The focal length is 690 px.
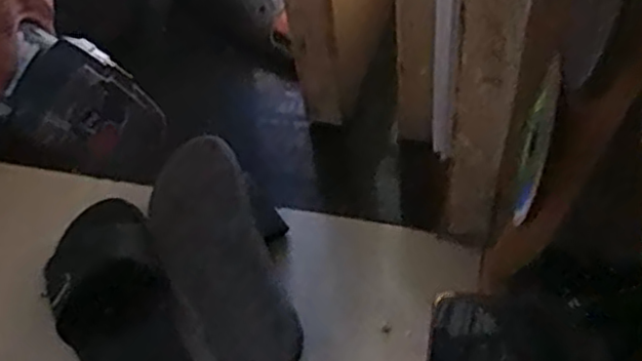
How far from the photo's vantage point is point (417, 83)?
2.257 feet

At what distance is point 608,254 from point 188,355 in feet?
1.27

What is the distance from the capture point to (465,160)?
0.61 m

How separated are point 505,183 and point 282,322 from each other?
24.3 centimetres

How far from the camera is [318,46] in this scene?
708 mm

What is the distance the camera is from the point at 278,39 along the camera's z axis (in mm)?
912

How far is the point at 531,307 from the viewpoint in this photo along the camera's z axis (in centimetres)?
54.1

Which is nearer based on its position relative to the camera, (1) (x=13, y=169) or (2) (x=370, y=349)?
(2) (x=370, y=349)

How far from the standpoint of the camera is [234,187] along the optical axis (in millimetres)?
716

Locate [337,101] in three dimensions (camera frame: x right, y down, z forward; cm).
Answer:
(1.9, -8.7, 76.5)

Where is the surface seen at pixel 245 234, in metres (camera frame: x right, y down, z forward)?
(-0.073, 0.053, 0.684)

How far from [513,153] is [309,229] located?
26.1 centimetres

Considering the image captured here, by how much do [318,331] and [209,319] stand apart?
0.347 ft

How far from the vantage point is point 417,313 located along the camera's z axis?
2.238 ft

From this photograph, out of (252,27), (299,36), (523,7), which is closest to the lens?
(523,7)

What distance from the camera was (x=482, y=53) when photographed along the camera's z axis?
0.50 metres

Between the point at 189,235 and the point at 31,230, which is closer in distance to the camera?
the point at 189,235

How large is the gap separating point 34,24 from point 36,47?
0.69 inches

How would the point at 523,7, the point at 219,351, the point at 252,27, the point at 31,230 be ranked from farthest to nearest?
the point at 252,27
the point at 31,230
the point at 219,351
the point at 523,7

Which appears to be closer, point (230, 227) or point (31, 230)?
point (230, 227)

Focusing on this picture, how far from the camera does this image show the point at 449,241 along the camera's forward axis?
0.72 m

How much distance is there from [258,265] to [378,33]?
1.024 feet

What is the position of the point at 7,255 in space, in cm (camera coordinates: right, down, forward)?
(-34.5, 8.4, 79.1)
